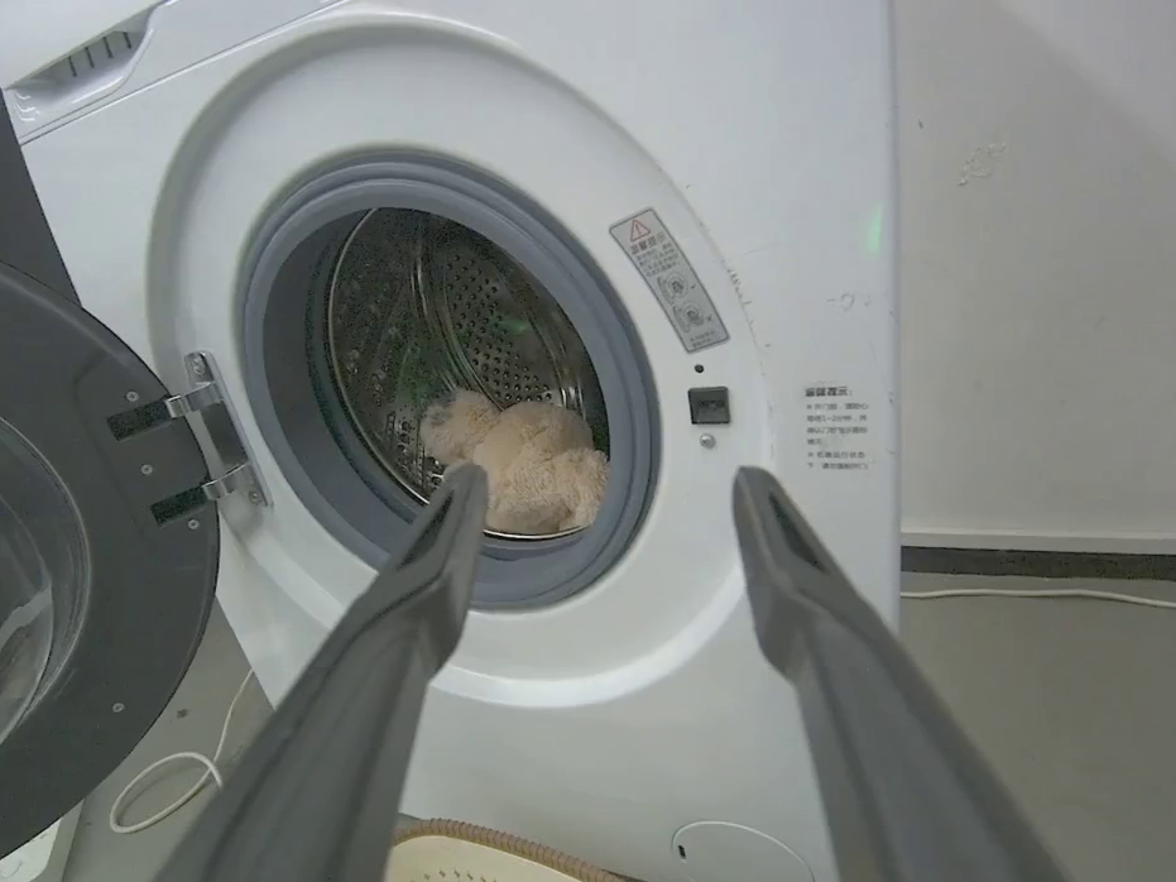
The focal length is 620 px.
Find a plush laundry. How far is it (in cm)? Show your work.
Position in the image: (528, 463)
Edge pixels: (504, 532), (519, 402)
Apparent size = sqrt((519 - 504)^2 + (532 - 402)^2) = 131 px
True size: about 12.0 cm
Depth = focal length * true size / apparent size = 620 * 12.0 / 131 = 56.8 cm
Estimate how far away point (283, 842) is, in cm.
5.5
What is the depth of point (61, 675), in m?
0.443
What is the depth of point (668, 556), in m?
0.412
